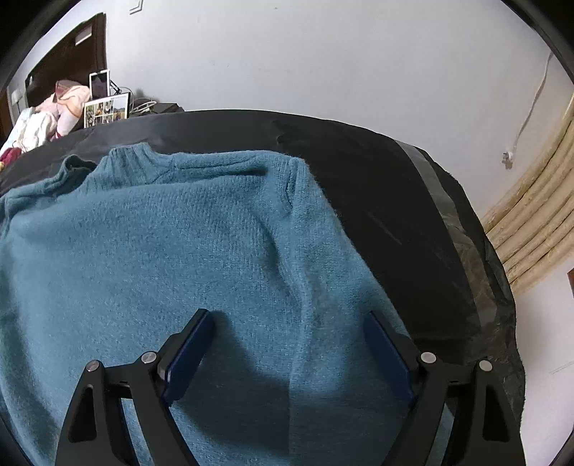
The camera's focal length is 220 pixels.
Is the black bed cover at column 387, row 186 further away from the camera than the teal knit sweater at column 172, row 258? (yes/no)

yes

Determine the distance from the spot at column 141, row 191 to the black bed cover at column 387, row 186. Don't use digits.

twenty-three centimetres

the depth at the spot at column 141, row 191? Don't use digits.

thirteen centimetres

